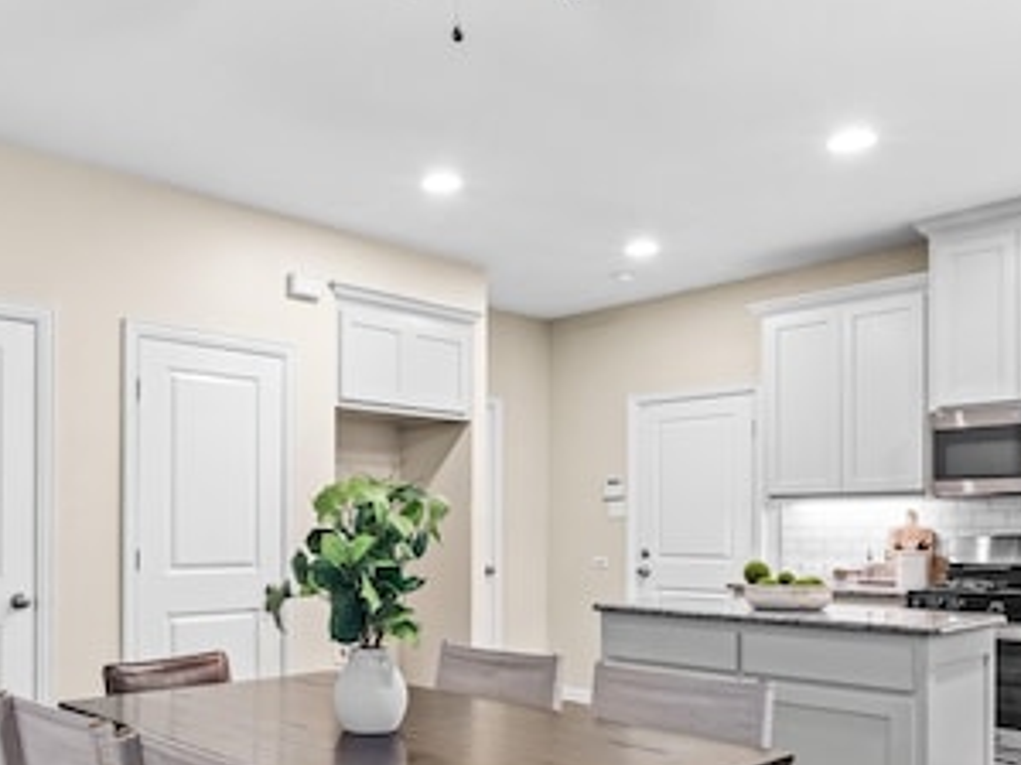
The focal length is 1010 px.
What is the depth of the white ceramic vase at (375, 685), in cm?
230.7
